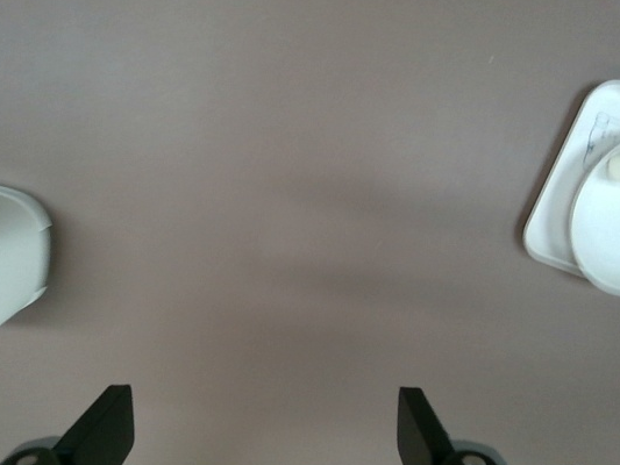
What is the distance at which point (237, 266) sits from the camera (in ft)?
1.731

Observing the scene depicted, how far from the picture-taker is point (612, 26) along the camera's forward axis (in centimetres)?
53.2

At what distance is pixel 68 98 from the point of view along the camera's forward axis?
18.16 inches

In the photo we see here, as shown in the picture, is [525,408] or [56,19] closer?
[56,19]

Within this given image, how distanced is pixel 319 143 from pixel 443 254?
20.6 centimetres

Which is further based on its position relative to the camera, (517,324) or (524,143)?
(517,324)

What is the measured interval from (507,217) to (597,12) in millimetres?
249

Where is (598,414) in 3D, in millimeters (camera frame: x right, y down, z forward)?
(414, 262, 652)

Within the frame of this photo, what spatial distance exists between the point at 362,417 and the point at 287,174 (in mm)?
337

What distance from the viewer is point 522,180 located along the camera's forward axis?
55.7cm

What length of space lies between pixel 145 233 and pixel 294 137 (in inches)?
7.84

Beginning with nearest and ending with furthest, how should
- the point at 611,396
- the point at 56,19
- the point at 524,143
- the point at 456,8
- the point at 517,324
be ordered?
the point at 56,19 → the point at 456,8 → the point at 524,143 → the point at 517,324 → the point at 611,396

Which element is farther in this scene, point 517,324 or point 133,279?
point 517,324

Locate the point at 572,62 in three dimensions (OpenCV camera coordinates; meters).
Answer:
(0.304, -0.197, 0.534)

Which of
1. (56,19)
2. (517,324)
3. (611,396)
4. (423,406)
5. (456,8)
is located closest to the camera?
(423,406)

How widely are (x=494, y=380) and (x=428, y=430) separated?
22.04 inches

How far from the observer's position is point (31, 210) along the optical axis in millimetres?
464

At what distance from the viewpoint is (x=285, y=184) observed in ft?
1.689

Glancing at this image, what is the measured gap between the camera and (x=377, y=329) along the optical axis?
0.572 metres

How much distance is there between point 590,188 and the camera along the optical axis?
566 millimetres

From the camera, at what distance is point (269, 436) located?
1.910ft

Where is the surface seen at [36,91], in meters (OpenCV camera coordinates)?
(-0.283, -0.146, 0.455)

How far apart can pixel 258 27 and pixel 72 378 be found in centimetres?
45.8
